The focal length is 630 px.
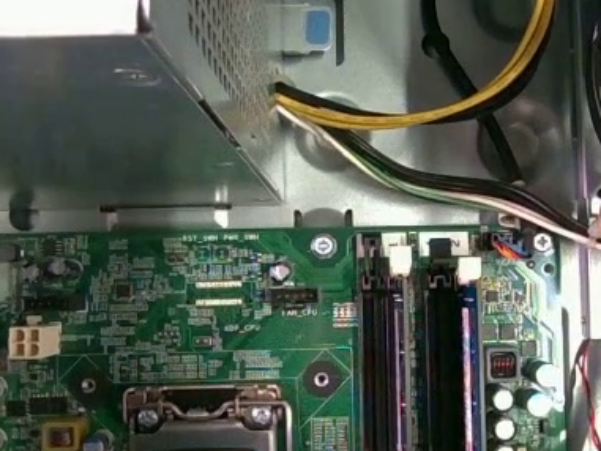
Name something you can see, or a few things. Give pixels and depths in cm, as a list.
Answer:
- blue label (319, 26): 22.4 cm
- grey power supply (11, 76): 8.2 cm
- green motherboard (106, 298): 21.1 cm

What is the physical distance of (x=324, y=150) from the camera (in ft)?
0.722

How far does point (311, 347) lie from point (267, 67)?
0.089 metres

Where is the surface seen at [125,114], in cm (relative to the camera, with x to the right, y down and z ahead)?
(-2.6, -1.7, 10.0)

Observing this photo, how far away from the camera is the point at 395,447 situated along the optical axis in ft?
0.634

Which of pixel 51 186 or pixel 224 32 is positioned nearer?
pixel 224 32

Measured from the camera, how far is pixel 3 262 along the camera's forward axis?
0.700ft

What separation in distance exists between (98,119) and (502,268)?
143 mm

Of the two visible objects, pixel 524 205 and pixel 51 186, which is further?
pixel 524 205

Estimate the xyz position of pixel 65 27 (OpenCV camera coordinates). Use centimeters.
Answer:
(-2.4, -2.0, 6.9)

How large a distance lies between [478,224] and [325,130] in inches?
2.34

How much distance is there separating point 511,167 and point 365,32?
7.1 cm

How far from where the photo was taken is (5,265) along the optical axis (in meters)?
0.214

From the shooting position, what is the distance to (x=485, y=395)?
0.190m

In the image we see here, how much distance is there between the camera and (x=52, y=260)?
21.2cm

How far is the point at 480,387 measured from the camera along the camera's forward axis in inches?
7.14

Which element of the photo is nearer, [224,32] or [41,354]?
[224,32]

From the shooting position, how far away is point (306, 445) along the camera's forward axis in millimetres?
202
